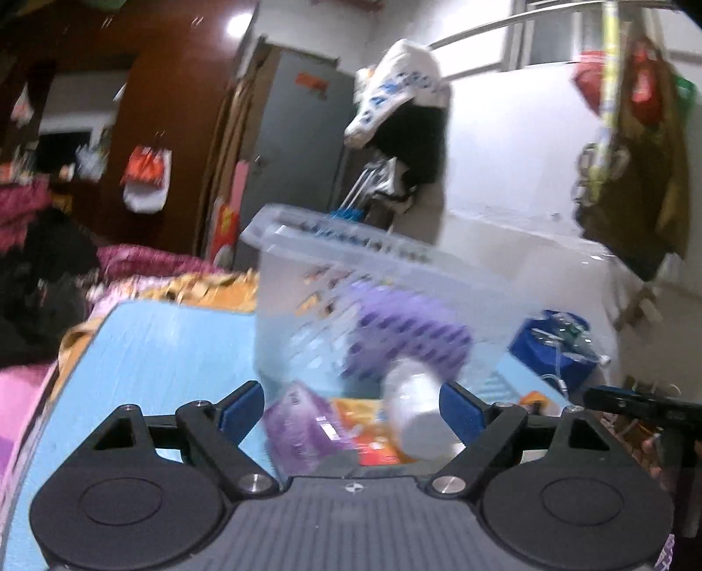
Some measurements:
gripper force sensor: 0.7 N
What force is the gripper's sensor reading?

The gripper force sensor reads 0.7 N.

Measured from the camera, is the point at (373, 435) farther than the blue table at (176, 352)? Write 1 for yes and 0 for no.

0

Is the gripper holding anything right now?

Nothing clearly in its grip.

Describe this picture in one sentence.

A gripper with two dark fingers faces a light blue surface with a clear plastic basket and some small packaged items on it, in a cluttered room with bags and clothes hanging on the wall.

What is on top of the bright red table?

The tabletop is light blue, not red, and it has a clear plastic basket and some small items on it.

